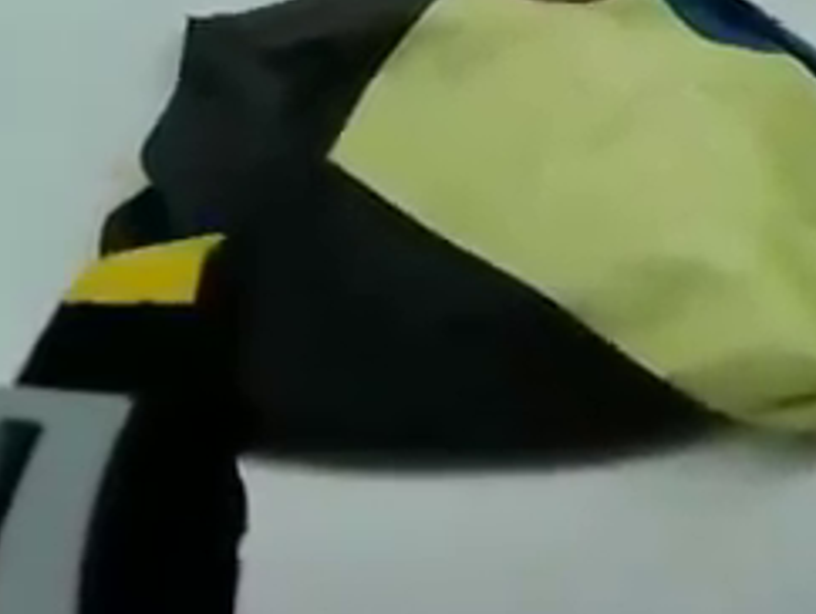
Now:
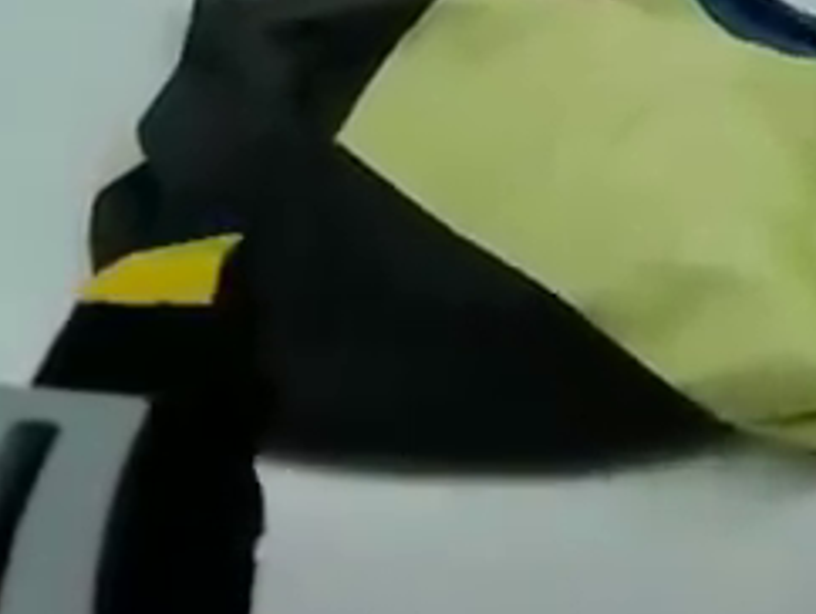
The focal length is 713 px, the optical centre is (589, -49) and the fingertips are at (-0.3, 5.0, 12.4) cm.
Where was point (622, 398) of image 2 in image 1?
[610, 390]
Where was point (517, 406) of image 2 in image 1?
[511, 401]
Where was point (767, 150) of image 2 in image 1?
[743, 149]
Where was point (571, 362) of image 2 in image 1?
[560, 359]
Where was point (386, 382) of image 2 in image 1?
[384, 384]
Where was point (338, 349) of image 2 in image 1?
[339, 354]
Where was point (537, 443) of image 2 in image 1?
[526, 436]
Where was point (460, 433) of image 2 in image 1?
[457, 429]
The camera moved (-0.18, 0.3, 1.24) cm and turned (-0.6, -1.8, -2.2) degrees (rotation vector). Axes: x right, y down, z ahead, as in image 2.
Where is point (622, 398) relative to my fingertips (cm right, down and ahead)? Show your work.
In image 1: (610, 390)
Lens distortion: large, but it mostly cancels out here
Corrected for the turn = (610, 390) rotated by (0.6, 1.8, 2.2) degrees = (616, 381)
Disparity in y = 381 − 398 = -17 px
Pixels from centre = 381 − (-49) = 430 px
Depth = (focal length × move down − pixels from centre × move ahead) / disparity = (713 × 0.3 − 430 × 1.24) / (-17) = (213.9 − 533.2) / (-17) = -319.3 / (-17) = 18.8 cm
Right of the camera ≈ 1.0 cm
Down from the camera ≈ 13.7 cm
Offset = (right, down, depth) − fingertips = (1.0, 13.7, 18.8) − (-0.3, 5.0, 12.4) = (1.3, 8.7, 6.4) cm
Between the fingers? no
